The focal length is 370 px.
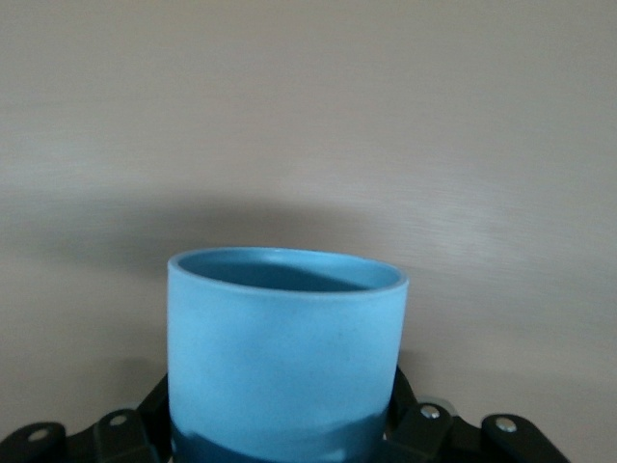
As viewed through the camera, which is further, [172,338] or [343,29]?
[343,29]

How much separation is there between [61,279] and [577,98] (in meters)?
0.235

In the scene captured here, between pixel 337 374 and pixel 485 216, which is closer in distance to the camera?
pixel 337 374

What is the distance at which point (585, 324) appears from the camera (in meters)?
0.155

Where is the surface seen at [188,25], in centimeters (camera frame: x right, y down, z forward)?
(-5.3, -9.0, 16.0)

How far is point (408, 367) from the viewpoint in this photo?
15.8 cm

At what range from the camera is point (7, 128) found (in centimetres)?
16.3

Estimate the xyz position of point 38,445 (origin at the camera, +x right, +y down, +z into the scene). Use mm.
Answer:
(-71, 55, 97)

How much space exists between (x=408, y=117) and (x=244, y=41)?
0.254 feet

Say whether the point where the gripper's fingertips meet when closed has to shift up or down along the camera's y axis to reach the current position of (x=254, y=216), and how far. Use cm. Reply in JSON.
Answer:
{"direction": "up", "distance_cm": 6.7}

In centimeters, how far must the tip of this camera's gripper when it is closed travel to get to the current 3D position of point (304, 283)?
4.9

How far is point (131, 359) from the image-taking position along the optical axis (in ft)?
0.531

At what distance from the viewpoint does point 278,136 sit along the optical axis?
0.159 meters

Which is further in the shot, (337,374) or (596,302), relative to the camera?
(596,302)

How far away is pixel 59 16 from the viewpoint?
162 millimetres

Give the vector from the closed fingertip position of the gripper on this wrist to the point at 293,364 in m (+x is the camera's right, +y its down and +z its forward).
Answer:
(0.007, -0.029, -0.076)

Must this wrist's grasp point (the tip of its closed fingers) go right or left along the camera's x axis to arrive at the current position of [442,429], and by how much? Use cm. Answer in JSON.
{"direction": "right", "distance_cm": 4.6}

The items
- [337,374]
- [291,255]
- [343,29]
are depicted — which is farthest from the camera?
[343,29]

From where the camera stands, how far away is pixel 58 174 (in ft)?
0.533

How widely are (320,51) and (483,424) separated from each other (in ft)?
0.489

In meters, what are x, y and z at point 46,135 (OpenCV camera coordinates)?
(-0.116, -0.043, 0.162)

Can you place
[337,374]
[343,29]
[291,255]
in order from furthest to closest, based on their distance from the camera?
1. [343,29]
2. [291,255]
3. [337,374]

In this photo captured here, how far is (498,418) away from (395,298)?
0.047m

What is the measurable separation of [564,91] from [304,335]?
6.01 inches

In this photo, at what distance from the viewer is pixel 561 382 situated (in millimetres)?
155

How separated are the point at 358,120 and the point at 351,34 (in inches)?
1.46

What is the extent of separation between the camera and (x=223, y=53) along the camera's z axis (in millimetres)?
160
